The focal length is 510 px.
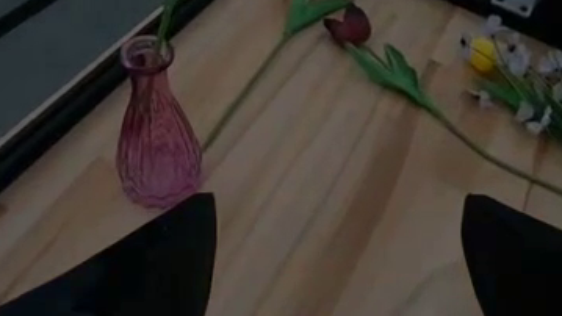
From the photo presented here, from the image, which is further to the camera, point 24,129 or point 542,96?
point 542,96

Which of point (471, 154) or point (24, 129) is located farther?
point (471, 154)

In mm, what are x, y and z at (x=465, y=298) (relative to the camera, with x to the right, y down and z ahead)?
(150, 113, 410)

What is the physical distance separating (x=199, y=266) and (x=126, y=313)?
1.17 inches

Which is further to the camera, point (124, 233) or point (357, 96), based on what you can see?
point (357, 96)

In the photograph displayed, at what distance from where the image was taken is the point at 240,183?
451 mm

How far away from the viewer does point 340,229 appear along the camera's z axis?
17.15 inches

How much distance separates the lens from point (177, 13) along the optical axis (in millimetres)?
559

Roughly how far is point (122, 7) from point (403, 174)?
1621mm

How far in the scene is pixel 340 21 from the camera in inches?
22.98

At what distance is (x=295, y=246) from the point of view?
42.2 cm

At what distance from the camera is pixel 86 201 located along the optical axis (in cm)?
42.6

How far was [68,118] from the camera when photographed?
1.509 feet

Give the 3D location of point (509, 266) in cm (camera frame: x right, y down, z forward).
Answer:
(4.0, 1.9, 8.8)

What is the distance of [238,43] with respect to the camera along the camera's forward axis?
55.3 centimetres

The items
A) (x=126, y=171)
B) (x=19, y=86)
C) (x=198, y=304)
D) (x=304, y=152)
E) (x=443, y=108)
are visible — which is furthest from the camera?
(x=19, y=86)

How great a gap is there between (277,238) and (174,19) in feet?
0.909

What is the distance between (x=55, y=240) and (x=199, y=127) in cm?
15.7

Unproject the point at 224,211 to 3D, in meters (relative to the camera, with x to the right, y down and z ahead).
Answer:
(-0.047, 0.045, 0.433)

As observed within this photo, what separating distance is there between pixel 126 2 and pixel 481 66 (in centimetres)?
159.6

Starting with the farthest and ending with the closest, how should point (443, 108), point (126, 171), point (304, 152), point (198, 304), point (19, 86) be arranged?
point (19, 86)
point (443, 108)
point (304, 152)
point (126, 171)
point (198, 304)

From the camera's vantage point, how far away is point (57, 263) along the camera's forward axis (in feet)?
1.292

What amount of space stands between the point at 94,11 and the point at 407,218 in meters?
1.656
